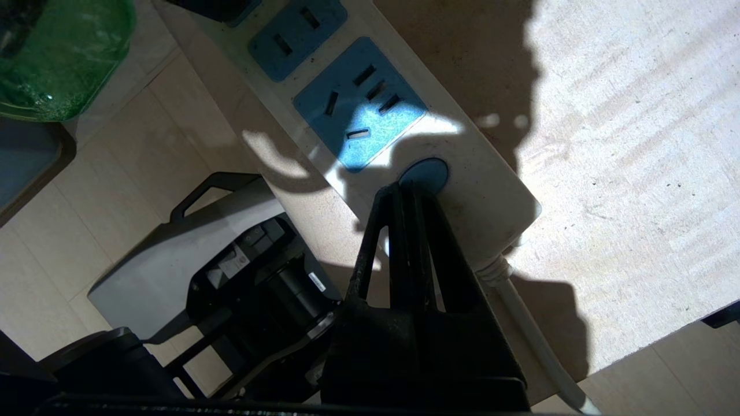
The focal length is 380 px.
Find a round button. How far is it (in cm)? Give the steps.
Pixel: (425, 173)
Endpoints: (408, 167), (447, 180)
Span in pixels = √((447 - 408)² + (180 - 167)²) = 41 px
Real span ≈ 1.4 cm
Depth = focal length · real span / span in pixels = 380 · 1.4 / 41 = 13.0 cm
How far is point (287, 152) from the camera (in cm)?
15.8
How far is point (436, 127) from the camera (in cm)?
13.0
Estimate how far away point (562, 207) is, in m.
0.135
